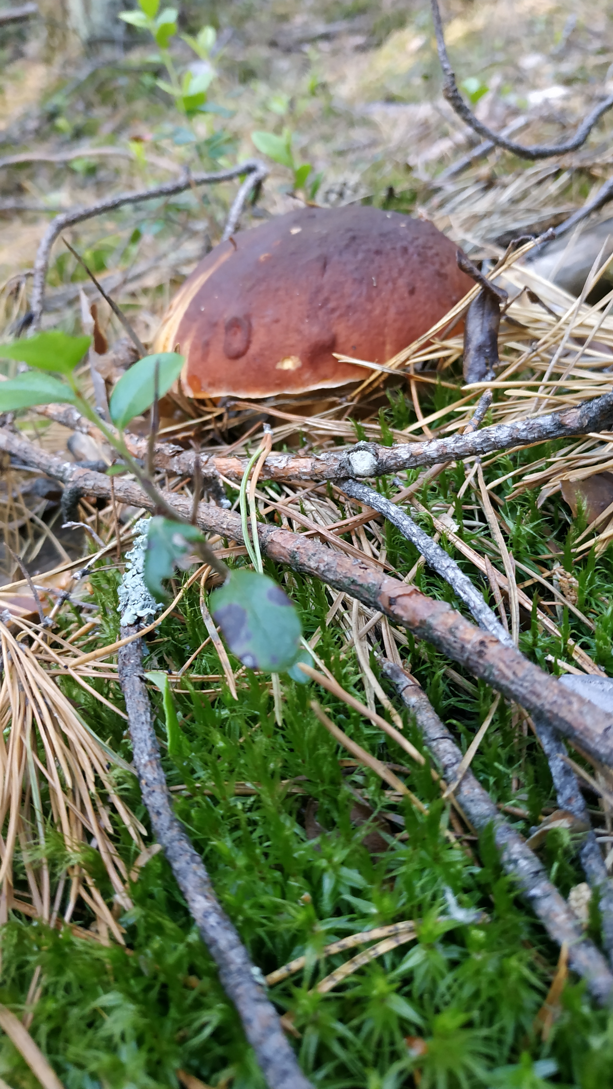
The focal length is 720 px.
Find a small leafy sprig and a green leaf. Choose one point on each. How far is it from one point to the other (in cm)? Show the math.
Small leafy sprig: pixel (288, 159), depth: about 28.9 cm
Green leaf: pixel (257, 621), depth: about 11.6 cm
Offset in the image plane: about 16.7 cm
Depth offset = 28.9 - 11.6 = 17.3 cm
Distance = sqrt(offset in the image plane^2 + depth offset^2) = sqrt(16.7^2 + 17.3^2) = 24.0 cm
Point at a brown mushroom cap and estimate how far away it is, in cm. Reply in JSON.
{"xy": [309, 301], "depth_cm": 19.7}
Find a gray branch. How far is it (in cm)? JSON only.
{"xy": [122, 203], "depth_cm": 29.1}
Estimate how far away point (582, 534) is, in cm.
16.6
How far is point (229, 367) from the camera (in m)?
0.201
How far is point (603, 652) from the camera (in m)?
0.144
